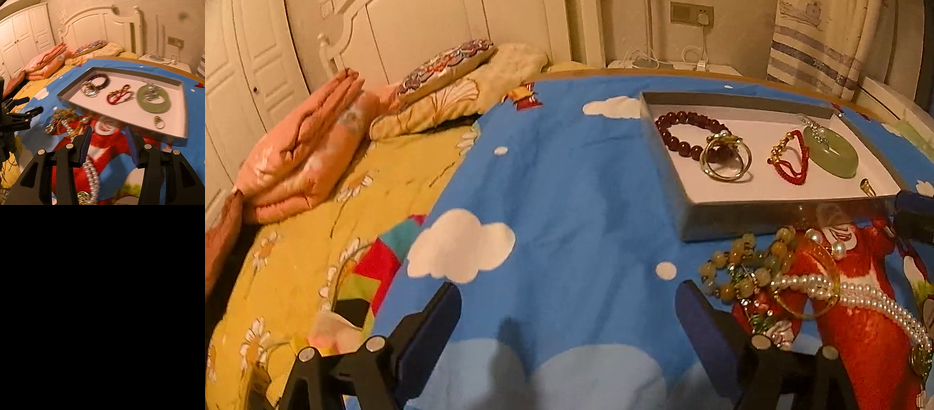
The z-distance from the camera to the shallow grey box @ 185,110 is five inches.
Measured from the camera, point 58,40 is sixty-six inches away.
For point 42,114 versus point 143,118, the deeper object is point 42,114.
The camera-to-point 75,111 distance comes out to eight inches.
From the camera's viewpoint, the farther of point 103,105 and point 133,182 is point 103,105.
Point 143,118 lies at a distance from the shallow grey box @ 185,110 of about four inches.
